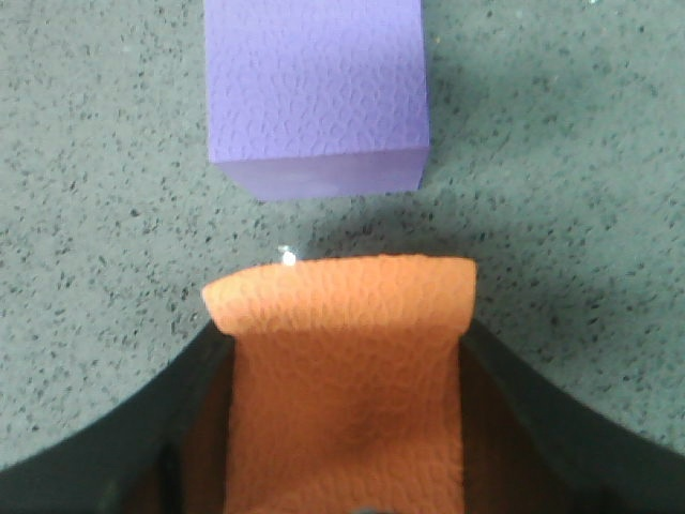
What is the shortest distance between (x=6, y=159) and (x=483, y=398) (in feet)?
0.69

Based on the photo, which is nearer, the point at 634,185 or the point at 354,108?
the point at 354,108

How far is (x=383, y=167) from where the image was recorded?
6.19 inches

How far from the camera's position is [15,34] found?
0.22 m

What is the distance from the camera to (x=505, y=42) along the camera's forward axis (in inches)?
7.84

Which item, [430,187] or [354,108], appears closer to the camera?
[354,108]

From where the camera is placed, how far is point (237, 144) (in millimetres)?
143

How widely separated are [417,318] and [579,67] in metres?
0.14

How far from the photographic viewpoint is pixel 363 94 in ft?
0.46

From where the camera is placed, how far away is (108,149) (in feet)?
0.69

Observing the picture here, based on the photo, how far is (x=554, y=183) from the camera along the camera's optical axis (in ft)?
0.63

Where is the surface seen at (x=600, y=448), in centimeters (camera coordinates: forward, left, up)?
(6.9, -3.4, -2.8)

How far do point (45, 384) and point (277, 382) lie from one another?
14.3 centimetres

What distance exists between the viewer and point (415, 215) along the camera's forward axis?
19.5cm

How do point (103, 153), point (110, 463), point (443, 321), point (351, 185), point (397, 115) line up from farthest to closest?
point (103, 153), point (351, 185), point (397, 115), point (443, 321), point (110, 463)

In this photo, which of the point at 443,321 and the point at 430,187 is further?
the point at 430,187

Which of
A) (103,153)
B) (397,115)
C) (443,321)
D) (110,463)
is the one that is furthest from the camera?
(103,153)

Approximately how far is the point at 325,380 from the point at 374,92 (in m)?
0.08

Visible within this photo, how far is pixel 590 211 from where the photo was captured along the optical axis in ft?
0.62

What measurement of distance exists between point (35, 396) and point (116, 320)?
0.136ft

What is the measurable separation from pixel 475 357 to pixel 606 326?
112mm

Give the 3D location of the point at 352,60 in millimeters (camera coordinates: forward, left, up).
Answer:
(143, -3, 47)

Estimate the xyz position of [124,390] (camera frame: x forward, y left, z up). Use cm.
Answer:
(19.7, 8.2, -5.9)
